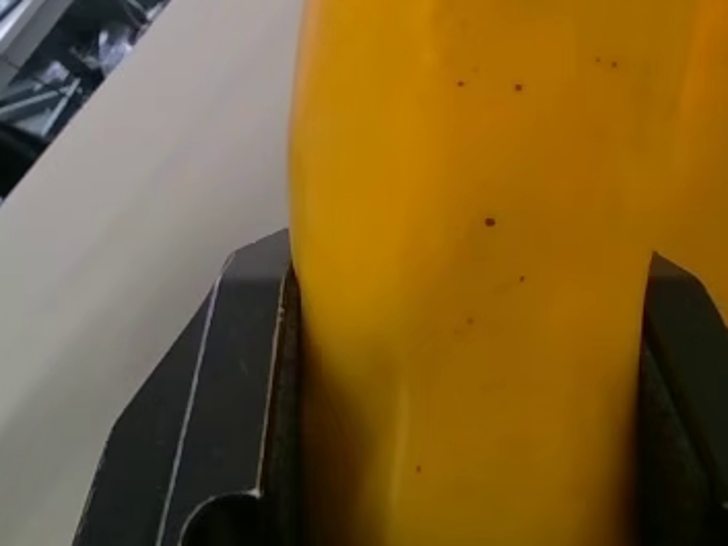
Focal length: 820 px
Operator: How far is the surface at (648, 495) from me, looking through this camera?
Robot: About 2.6 inches
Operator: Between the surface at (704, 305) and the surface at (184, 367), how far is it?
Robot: About 1.7 inches
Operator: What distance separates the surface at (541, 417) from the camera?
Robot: About 2.4 inches
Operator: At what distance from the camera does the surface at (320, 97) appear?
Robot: About 2.6 inches
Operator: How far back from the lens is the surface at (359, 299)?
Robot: About 2.5 inches
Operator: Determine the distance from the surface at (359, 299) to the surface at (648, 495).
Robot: About 1.1 inches
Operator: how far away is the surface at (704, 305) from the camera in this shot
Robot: About 2.7 inches
